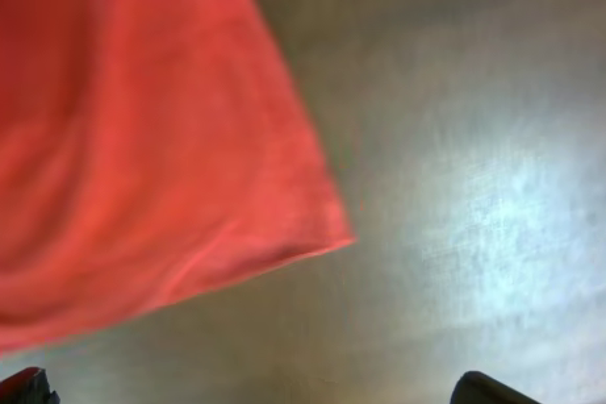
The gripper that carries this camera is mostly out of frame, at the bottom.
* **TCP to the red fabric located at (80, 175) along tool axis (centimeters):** 15.9
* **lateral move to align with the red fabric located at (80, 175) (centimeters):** 9.7 left
